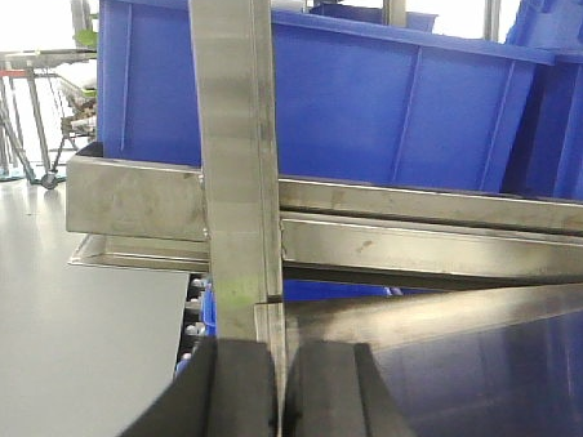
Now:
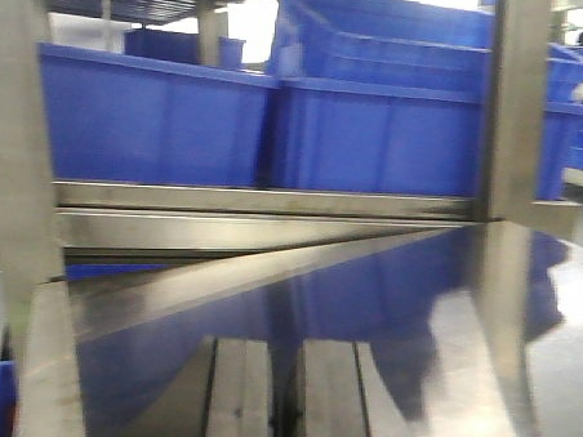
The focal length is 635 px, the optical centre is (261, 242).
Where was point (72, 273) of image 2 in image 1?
[288, 294]
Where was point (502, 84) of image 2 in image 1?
out of view
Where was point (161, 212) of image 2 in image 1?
[401, 222]
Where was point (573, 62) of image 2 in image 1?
out of view
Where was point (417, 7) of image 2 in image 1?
out of view
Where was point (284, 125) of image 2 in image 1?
[555, 114]
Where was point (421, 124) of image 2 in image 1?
out of view
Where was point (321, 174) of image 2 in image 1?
out of view
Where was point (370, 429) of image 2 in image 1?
on the gripper
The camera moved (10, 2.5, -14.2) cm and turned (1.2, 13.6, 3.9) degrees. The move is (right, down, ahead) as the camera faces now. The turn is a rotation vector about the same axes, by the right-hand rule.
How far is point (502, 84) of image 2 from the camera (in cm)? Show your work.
Same point in image 1: out of view, so can't triangulate
Depth by eye ≈ 81.6 cm
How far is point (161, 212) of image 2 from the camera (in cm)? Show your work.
Same point in image 1: (401, 222)
Lens distortion: small
With the camera's turn undone = (401, 222) rotated by (-1.2, -13.6, -3.9) degrees = (247, 231)
Parallax in x = 247 − 161 = 86 px
Pixels from centre = 247 − 261 = -14 px
Depth = (focal length × move right − pixels from centre × move ahead) ÷ parallax = (635 × 10 − (-14) × (-14.2)) ÷ 86 = (6350 − 198.8) ÷ 86 = 6151.2 ÷ 86 = 71.5 cm
